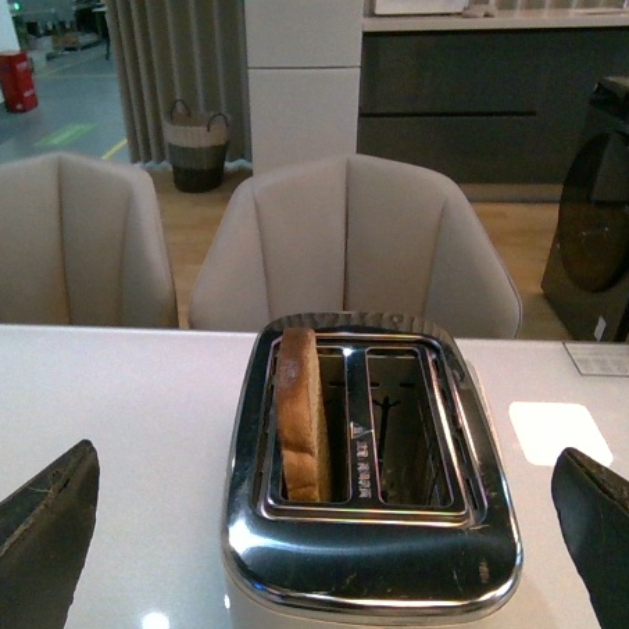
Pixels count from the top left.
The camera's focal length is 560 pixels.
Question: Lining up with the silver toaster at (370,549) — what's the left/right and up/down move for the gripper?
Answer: Right by 0.03 meters and down by 0.15 meters

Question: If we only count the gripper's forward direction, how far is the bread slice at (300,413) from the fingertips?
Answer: About 0.17 meters

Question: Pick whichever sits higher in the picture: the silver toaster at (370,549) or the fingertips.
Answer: The fingertips

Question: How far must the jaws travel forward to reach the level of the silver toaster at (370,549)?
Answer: About 0.10 meters

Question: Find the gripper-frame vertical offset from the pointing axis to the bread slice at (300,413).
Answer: Down by 0.12 meters

